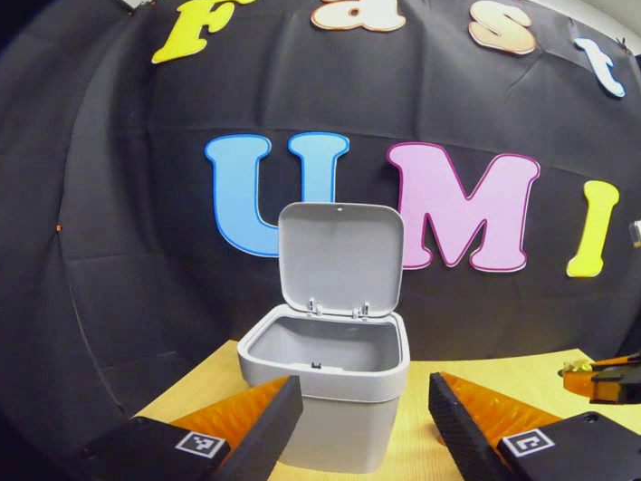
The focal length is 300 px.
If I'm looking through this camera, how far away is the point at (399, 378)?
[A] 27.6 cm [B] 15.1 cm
[A]
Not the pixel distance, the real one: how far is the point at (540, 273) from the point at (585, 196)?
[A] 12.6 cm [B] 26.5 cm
[B]
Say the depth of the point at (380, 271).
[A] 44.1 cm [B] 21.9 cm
[A]
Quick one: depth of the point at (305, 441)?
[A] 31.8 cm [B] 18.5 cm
[A]
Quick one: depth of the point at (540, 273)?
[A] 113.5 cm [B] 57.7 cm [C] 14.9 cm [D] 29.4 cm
[B]
